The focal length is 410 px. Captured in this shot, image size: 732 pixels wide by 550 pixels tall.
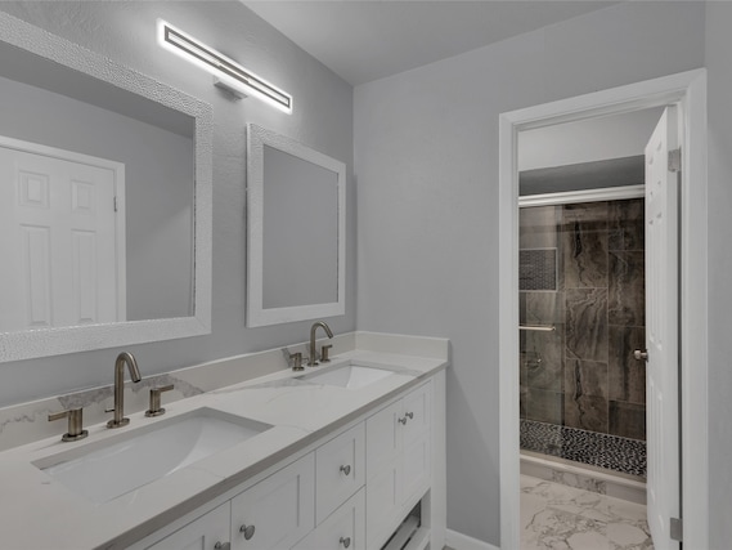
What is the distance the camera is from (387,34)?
6.24 ft

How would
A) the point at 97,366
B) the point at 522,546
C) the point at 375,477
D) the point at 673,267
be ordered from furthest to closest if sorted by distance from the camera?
the point at 522,546 > the point at 673,267 > the point at 375,477 > the point at 97,366

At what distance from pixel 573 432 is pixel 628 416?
1.32 feet

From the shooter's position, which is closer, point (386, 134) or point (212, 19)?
point (212, 19)

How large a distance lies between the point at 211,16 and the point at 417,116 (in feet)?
3.51

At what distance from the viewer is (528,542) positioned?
2116 millimetres

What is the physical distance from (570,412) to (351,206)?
2.40m

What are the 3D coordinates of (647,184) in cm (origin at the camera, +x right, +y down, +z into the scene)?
(151, -48, 225)

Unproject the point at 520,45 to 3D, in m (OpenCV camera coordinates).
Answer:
(0.71, -1.05, 1.92)

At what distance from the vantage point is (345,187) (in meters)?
2.27

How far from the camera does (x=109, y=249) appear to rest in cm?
123

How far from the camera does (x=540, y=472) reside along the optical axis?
2787 millimetres

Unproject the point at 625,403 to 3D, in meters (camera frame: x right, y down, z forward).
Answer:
(1.92, 0.95, 3.10)

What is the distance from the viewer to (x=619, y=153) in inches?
105

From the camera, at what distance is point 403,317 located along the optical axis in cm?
222

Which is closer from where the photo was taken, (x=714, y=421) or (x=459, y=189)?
(x=714, y=421)

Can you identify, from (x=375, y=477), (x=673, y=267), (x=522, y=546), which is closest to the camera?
(x=375, y=477)

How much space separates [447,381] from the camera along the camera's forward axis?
82.0 inches

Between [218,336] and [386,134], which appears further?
[386,134]

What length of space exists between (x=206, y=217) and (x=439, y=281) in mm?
1156

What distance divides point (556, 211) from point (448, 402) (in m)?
2.06

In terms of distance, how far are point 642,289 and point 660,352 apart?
1433 mm

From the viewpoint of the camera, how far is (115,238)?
1245mm
